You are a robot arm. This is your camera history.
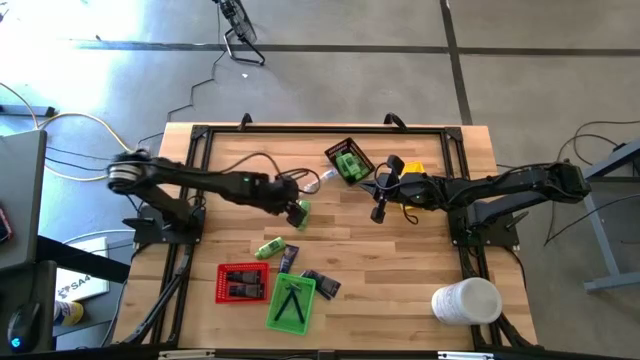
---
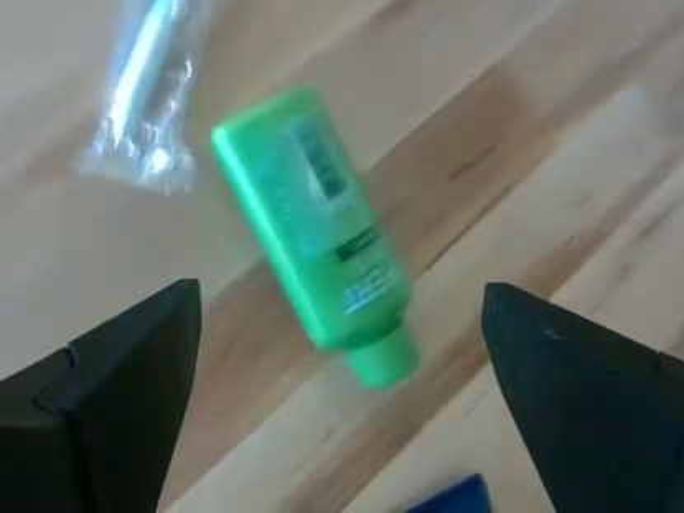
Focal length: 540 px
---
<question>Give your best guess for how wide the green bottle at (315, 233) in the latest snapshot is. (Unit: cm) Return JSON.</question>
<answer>{"estimate_cm": 3.8}</answer>
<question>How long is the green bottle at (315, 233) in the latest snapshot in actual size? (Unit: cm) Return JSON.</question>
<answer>{"estimate_cm": 10.2}</answer>
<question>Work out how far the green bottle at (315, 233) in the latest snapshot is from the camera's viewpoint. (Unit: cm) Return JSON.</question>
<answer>{"estimate_cm": 16.7}</answer>
